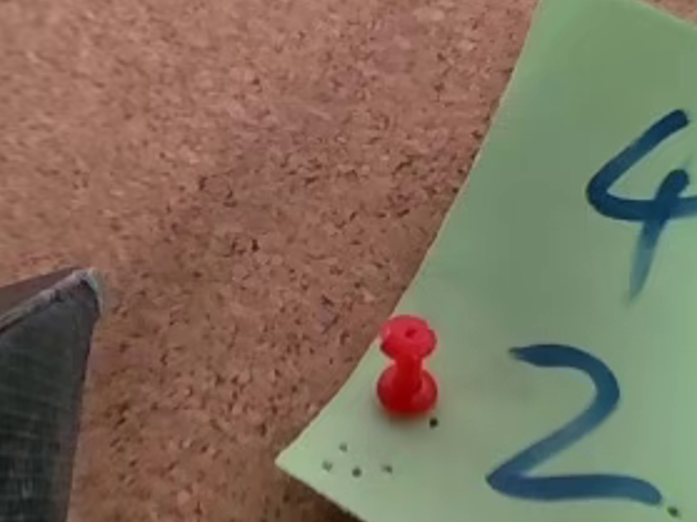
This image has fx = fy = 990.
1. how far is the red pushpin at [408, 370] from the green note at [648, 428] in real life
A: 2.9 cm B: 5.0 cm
A: 2.9 cm
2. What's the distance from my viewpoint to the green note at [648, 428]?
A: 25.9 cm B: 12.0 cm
B: 12.0 cm
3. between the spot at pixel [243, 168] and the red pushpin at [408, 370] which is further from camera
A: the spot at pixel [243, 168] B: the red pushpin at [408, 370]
A: the spot at pixel [243, 168]
